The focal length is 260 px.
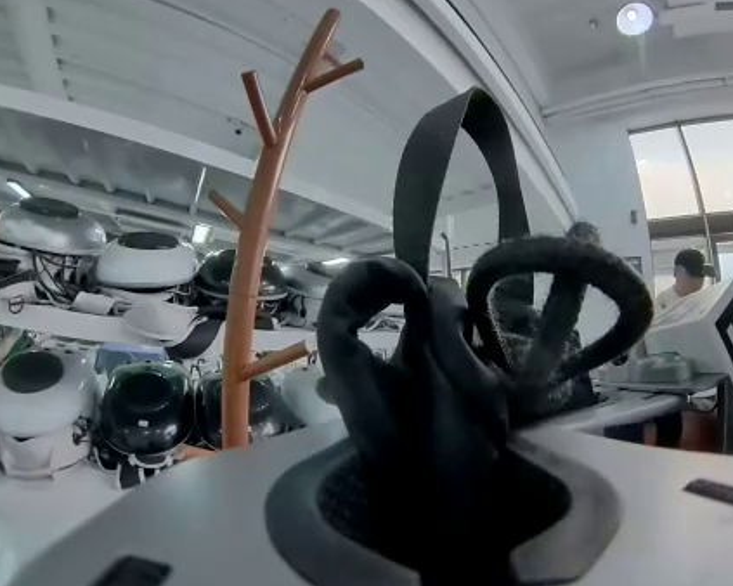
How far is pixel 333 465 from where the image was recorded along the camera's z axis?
0.075 meters

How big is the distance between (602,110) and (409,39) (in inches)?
157.18

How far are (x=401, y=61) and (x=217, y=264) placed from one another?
1.243 meters

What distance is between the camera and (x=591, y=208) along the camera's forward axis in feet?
9.581

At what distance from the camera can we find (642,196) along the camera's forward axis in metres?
2.329

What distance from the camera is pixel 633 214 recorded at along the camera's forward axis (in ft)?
8.034

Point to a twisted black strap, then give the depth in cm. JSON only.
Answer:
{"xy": [427, 413], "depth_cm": 7.9}

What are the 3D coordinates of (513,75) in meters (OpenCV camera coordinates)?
(1.947, -3.255, 2.724)

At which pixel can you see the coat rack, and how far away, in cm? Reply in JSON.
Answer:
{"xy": [243, 309], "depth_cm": 31.9}

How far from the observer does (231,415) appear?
12.18 inches

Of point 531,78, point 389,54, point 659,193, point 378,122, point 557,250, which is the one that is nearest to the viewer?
point 557,250

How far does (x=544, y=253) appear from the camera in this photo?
0.058 meters

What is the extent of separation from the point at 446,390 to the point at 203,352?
66.5 cm

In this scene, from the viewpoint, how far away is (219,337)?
24.98 inches

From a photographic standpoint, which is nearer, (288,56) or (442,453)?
(442,453)

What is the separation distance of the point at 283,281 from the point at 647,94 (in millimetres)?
5073

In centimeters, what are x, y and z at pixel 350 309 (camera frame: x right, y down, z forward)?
(-0.5, 0.5, 8.9)

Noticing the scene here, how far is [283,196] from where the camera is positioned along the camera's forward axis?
0.829m
